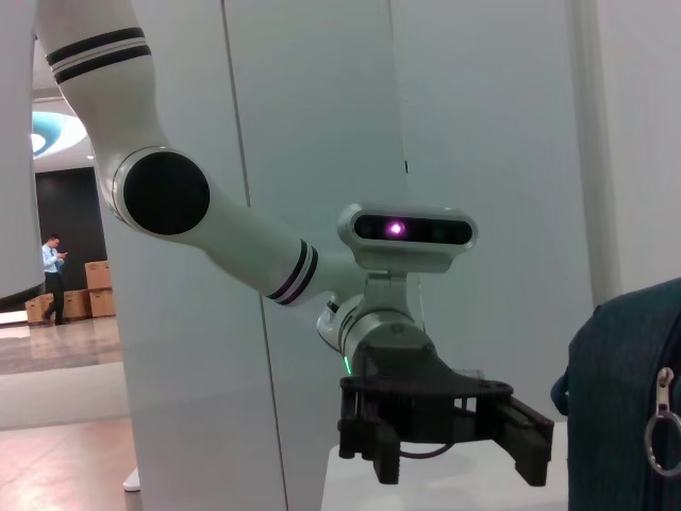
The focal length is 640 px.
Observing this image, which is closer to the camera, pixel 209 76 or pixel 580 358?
pixel 580 358

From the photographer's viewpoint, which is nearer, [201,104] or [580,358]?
[580,358]

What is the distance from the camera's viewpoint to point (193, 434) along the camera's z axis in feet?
5.732

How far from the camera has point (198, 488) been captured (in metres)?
1.766

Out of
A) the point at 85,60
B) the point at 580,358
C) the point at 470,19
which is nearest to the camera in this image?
the point at 580,358

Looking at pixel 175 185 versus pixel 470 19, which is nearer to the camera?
pixel 175 185

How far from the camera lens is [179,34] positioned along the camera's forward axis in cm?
155.8

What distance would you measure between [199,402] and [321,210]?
0.619 meters

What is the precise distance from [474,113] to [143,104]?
1042mm

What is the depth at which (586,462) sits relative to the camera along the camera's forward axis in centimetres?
34.8

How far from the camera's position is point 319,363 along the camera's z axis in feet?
5.666

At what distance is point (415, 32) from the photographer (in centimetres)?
151.4

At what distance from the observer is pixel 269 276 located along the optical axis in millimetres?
688

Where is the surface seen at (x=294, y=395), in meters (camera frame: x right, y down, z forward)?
(-0.144, 0.374, 1.740)

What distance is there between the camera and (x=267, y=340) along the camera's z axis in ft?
5.622

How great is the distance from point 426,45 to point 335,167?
0.358m

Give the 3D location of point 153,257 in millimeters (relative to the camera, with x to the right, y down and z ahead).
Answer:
(-502, 0, 1674)

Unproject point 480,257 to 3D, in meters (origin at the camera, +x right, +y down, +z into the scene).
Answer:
(0.325, 0.000, 1.575)

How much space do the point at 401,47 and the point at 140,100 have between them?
1020mm

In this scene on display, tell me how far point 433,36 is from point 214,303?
2.831 ft

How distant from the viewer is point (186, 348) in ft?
5.619

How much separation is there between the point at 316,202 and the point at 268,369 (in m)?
0.470

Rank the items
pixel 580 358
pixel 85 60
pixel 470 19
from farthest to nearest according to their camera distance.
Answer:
pixel 470 19 → pixel 85 60 → pixel 580 358
